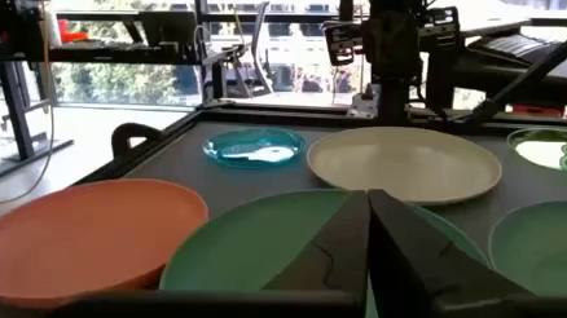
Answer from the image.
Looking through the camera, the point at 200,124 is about 80 cm away.
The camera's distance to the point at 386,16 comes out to 56 cm.
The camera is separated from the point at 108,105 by 359 cm.
